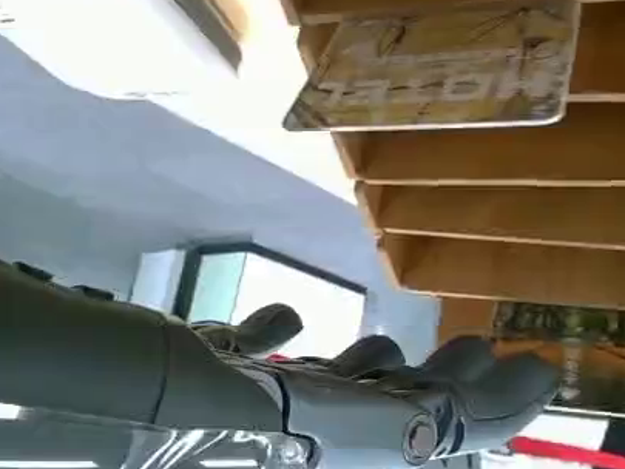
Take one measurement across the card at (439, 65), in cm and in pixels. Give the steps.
Real size ≈ 5.6 cm
Endpoints: (310, 70), (572, 60)
Apparent size = sqrt((572 - 310)^2 + (70 - 60)^2) = 262 px
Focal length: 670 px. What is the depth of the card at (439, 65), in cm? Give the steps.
Depth = focal length * real size / apparent size = 670 * 5.6 / 262 = 14.3 cm
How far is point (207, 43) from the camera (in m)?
0.296
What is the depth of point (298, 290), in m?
3.764
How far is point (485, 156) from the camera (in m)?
0.186
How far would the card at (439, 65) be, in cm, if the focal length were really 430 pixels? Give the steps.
Depth = focal length * real size / apparent size = 430 * 5.6 / 262 = 9.2 cm
